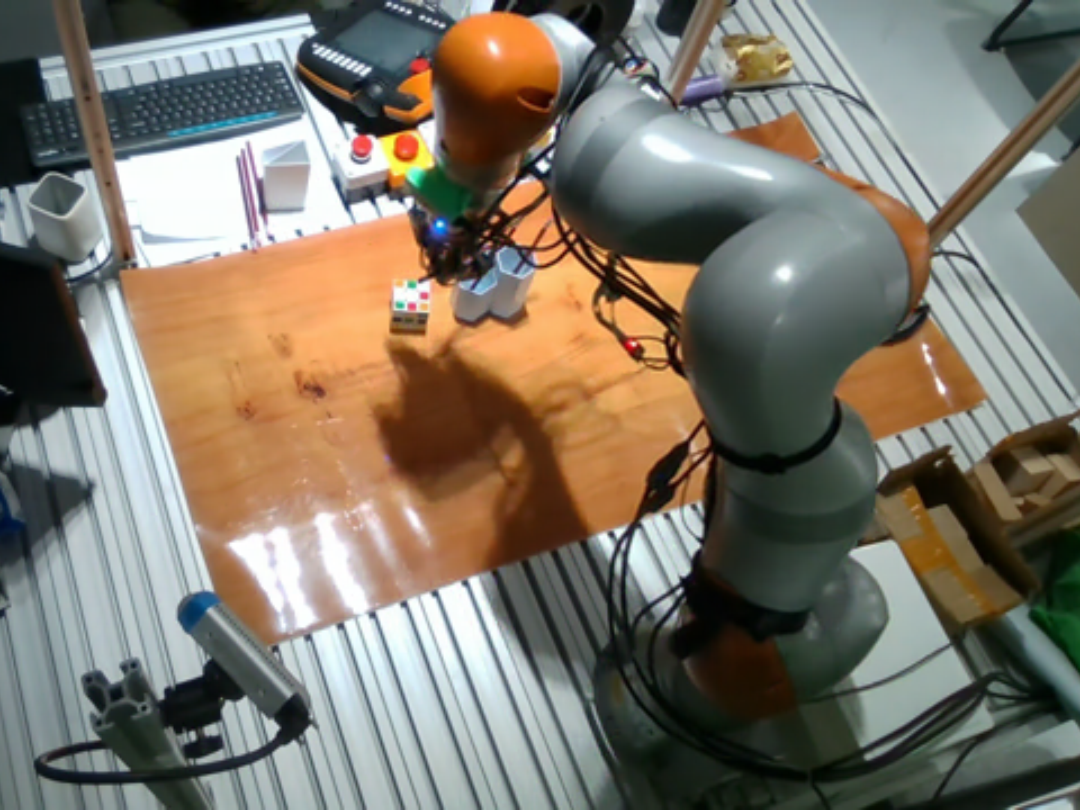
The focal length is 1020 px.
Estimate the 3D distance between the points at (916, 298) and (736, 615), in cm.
32.2
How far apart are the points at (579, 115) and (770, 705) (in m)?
0.570
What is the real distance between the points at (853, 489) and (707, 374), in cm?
18.3
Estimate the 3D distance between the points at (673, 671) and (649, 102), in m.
0.541
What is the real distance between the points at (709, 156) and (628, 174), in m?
0.067
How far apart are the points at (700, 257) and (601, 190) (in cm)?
10.6
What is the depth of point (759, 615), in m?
0.918
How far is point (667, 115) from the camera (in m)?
0.881
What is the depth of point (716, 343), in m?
0.766
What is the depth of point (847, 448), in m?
0.833
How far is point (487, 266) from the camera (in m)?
1.279
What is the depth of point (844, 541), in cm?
88.3
